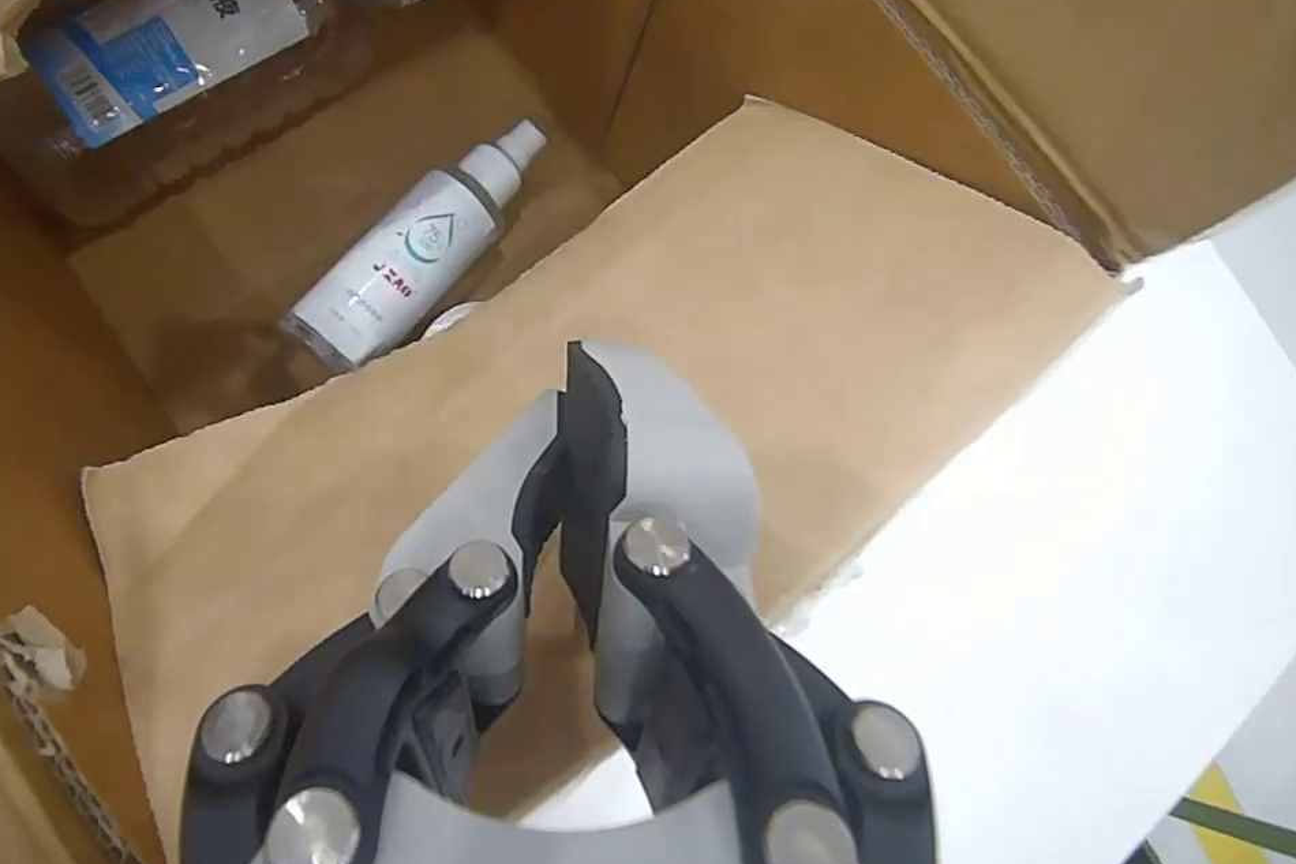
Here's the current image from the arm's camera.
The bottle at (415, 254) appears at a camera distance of 10.0 inches.
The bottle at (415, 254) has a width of 1.4 inches.
